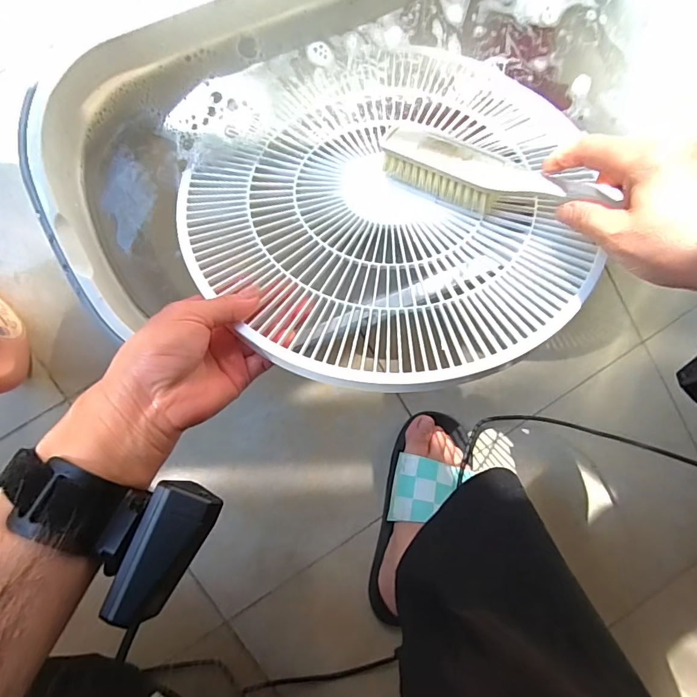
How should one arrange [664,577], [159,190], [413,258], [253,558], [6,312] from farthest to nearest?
1. [664,577]
2. [253,558]
3. [6,312]
4. [159,190]
5. [413,258]

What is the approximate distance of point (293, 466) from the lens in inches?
20.05

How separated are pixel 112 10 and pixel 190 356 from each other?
16.46 inches

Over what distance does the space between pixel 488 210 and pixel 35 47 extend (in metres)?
0.464

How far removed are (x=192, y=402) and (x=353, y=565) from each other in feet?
1.182

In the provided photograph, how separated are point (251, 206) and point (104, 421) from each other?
0.190 m

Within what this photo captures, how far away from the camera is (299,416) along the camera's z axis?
19.88 inches

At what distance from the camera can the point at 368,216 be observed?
0.333 metres

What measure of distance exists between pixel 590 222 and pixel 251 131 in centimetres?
25.8

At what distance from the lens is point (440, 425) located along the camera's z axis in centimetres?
50.6

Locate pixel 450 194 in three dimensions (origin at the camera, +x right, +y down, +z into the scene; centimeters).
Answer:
(7.4, -11.1, 32.4)

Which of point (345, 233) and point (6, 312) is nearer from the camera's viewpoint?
point (345, 233)

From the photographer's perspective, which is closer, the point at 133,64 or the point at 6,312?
the point at 133,64

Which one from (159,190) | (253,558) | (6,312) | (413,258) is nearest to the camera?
(413,258)

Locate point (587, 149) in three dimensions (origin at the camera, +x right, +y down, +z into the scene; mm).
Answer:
(136, -113, 257)

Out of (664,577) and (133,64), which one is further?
(664,577)

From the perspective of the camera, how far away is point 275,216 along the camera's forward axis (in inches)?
13.34

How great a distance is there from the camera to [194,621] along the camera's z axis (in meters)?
0.504

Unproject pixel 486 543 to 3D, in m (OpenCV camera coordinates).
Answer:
(0.098, 0.138, 0.319)

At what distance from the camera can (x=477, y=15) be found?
0.380 metres

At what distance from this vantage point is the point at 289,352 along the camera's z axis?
0.287 m

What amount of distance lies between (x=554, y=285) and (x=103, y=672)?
0.586m

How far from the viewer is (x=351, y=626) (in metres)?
0.521
